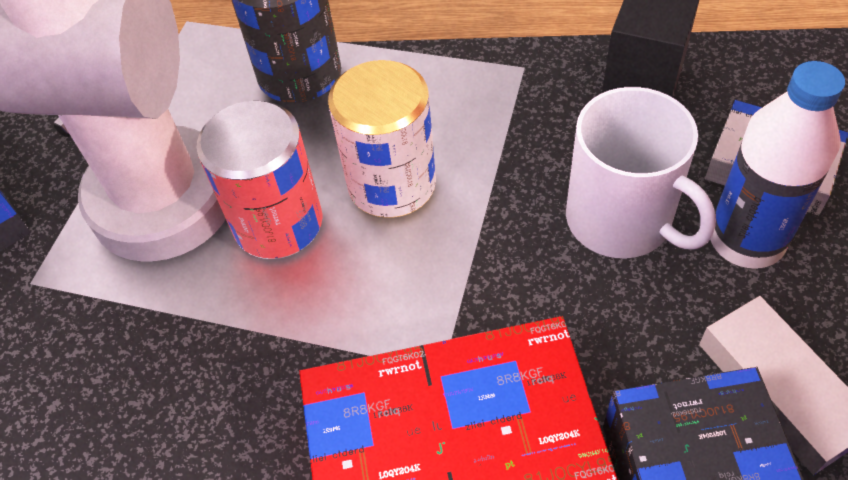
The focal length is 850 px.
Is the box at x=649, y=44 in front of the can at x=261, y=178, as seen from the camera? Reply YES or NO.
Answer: NO
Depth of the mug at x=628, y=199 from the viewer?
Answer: I'd estimate 592 millimetres.
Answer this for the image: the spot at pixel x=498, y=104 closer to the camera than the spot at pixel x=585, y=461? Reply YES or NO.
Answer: NO
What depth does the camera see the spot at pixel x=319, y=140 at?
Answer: 741 millimetres, roughly.
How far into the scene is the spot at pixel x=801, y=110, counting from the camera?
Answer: 525 millimetres or so.
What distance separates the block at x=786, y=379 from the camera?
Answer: 563 millimetres.
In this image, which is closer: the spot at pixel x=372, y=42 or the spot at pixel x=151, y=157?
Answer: The spot at pixel x=151, y=157 is closest.
